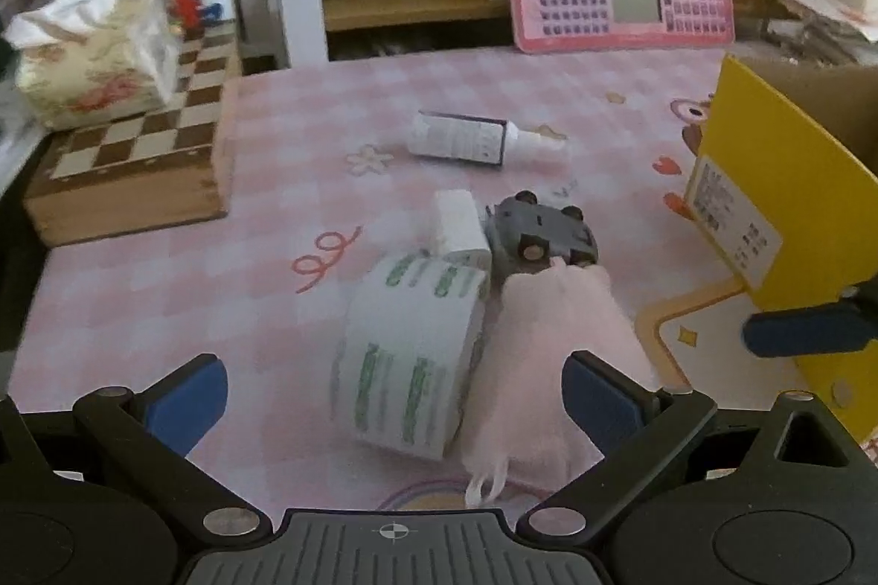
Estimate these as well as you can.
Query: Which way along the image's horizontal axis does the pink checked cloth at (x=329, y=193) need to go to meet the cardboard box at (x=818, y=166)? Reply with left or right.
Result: Right
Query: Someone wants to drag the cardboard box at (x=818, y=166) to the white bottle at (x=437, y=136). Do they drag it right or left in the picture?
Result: Left
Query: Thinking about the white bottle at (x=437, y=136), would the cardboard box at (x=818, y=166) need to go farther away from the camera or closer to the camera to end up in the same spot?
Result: Farther
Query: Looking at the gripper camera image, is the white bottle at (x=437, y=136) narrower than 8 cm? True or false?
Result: True
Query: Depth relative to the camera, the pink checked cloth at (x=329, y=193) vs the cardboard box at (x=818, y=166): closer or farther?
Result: Farther
